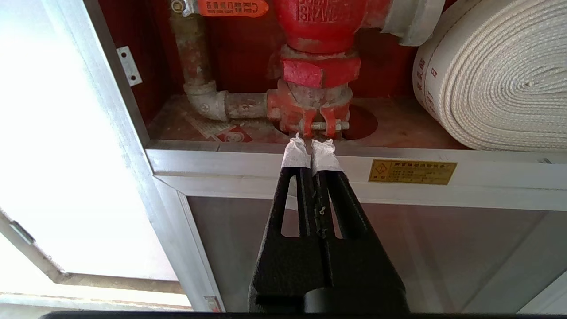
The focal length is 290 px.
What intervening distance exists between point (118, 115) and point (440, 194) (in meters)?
0.38

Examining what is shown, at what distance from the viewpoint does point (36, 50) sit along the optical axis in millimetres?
507

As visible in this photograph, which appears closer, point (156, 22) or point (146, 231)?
point (156, 22)

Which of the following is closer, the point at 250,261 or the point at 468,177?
the point at 468,177

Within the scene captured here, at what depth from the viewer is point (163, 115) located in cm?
40.1

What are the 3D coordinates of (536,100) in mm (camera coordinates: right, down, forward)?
(268, -65, 309)

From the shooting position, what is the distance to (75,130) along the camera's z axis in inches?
24.25

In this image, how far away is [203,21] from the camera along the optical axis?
332mm

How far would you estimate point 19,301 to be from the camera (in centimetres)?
113.9

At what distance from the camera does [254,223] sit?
42.3cm

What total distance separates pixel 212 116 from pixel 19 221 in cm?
87.0

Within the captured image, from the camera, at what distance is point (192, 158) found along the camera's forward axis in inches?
13.68

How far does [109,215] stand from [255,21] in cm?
70.4

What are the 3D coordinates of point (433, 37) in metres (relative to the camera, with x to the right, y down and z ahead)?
(0.165, -0.140, 0.325)

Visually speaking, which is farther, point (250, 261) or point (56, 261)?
point (56, 261)

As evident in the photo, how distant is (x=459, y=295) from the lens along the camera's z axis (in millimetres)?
508

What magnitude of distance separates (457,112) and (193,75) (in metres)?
0.31
